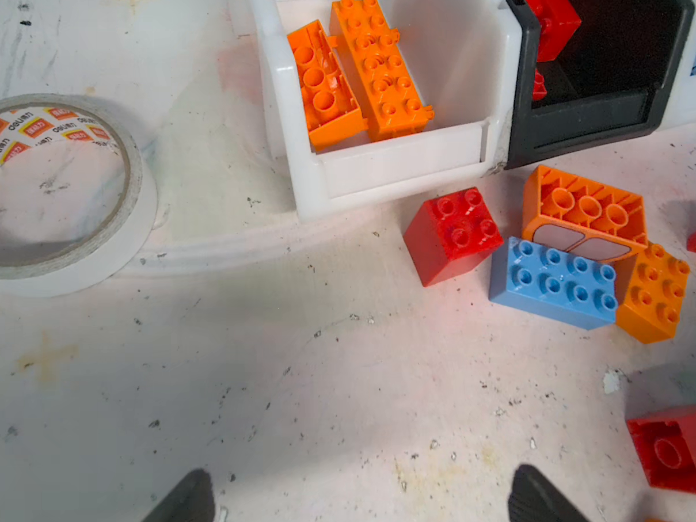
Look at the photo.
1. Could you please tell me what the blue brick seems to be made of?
Hard, shiny plastic
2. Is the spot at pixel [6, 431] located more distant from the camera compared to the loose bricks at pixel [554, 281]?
Nope
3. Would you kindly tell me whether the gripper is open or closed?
The gripper is open, with its two dark fingers set well apart.
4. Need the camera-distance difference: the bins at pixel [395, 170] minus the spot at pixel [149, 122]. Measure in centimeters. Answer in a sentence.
My estimate is -3.1 centimetres.
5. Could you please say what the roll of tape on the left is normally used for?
It is normally used for sticking or fastening things together.
